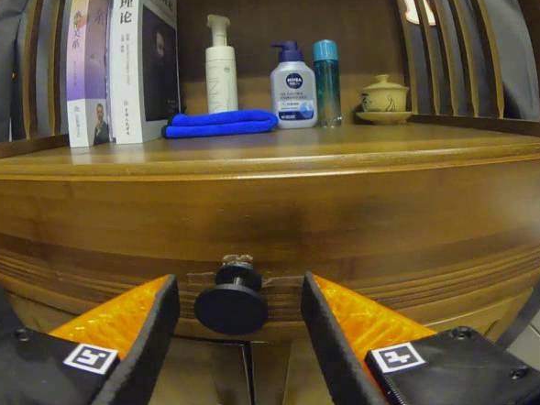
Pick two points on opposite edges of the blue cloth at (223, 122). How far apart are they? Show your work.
Real span ≈ 13.4 cm
Opposite edges: (164, 127), (277, 119)
Span in pixels = √((277 - 164)² + (127 - 119)²) = 113 px
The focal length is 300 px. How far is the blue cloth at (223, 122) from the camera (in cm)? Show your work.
Distance = focal length · real span / span in pixels = 300 · 13.4 / 113 = 35.6 cm
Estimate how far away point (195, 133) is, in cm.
34.2
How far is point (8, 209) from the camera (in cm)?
18.7
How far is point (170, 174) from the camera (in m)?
0.173
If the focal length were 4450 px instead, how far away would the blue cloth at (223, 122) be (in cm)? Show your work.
Distance = focal length · real span / span in pixels = 4450 · 13.4 / 113 = 527.7 cm
